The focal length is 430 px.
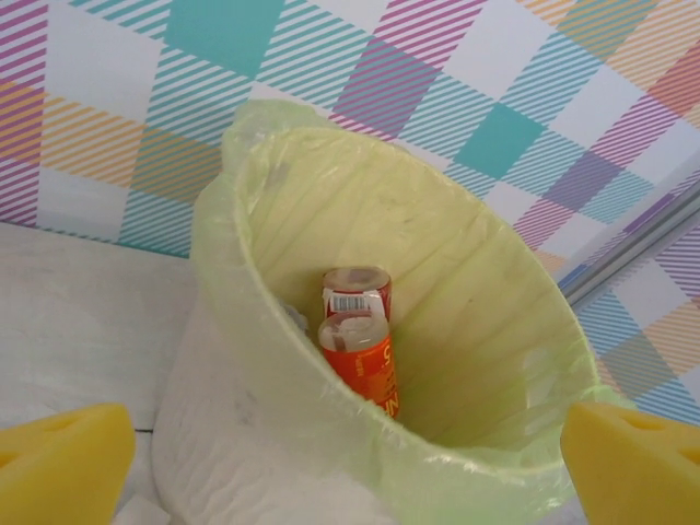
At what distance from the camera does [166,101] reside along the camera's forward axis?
42.5 cm

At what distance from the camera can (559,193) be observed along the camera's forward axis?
630 millimetres

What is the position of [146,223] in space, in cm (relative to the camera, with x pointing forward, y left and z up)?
(52.6, 24.3, 5.0)

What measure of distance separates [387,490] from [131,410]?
0.314 m

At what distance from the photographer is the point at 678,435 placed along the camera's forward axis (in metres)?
0.073

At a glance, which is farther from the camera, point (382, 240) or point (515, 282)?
point (382, 240)

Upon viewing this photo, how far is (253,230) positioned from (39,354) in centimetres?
25.3

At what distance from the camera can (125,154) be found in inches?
18.01

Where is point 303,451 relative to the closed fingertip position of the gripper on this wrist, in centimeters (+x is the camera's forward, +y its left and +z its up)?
(10.5, 1.9, -5.2)

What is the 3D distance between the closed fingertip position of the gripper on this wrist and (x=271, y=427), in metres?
0.124

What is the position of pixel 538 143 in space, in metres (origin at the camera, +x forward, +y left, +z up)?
(0.553, -0.252, 0.156)

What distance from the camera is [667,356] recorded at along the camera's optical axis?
0.684 meters

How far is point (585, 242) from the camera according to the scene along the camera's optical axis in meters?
0.732

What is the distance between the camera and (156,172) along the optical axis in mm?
480

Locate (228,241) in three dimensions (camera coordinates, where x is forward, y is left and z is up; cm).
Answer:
(19.3, 5.2, 1.0)

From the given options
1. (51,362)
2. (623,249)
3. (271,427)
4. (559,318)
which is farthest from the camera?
(623,249)

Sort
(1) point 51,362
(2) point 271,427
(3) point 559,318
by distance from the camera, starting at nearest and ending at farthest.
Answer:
(2) point 271,427 < (3) point 559,318 < (1) point 51,362

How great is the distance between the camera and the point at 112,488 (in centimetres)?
8.6

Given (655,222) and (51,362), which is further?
(655,222)

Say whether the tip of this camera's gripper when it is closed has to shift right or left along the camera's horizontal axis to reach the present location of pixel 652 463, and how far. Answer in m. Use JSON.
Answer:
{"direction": "right", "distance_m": 0.049}

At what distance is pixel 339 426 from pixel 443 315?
25.3 centimetres

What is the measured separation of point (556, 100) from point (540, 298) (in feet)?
0.979

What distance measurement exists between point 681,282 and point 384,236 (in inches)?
22.88

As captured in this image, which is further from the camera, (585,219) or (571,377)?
(585,219)

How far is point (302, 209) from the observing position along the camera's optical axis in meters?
0.365

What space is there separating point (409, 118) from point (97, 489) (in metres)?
0.477

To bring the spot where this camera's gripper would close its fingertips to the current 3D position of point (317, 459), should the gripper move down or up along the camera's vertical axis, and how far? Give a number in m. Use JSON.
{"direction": "down", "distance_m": 0.055}
